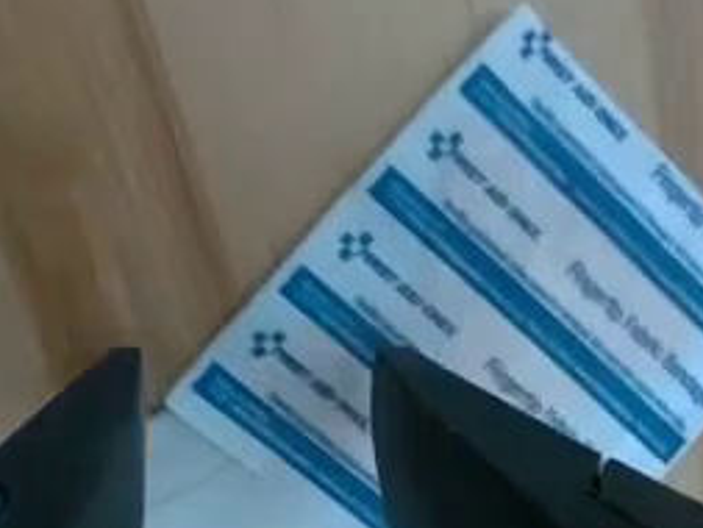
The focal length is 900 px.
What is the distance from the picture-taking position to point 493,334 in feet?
0.391

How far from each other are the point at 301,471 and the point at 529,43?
0.194 ft

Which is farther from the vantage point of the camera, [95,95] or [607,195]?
[607,195]

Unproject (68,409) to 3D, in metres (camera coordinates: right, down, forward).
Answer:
(-0.027, 0.014, 0.083)

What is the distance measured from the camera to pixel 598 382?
12.5cm

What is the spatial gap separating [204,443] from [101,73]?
0.047 metres

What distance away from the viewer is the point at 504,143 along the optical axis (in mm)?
113

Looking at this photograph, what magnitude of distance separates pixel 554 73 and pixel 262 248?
0.040 metres

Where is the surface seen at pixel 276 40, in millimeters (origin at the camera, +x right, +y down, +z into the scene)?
(-9, -25, 102)

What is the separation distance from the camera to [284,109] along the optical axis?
0.105m

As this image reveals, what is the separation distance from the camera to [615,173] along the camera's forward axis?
0.388 ft

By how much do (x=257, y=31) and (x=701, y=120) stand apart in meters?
0.057

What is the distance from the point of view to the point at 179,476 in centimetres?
11.2

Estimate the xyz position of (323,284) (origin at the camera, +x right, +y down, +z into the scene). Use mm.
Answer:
(-4, 2, 111)

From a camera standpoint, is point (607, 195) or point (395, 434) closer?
point (395, 434)

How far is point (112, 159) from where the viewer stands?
10.1cm

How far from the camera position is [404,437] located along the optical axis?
97 millimetres

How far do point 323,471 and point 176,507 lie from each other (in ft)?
0.063

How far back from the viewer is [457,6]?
107 millimetres
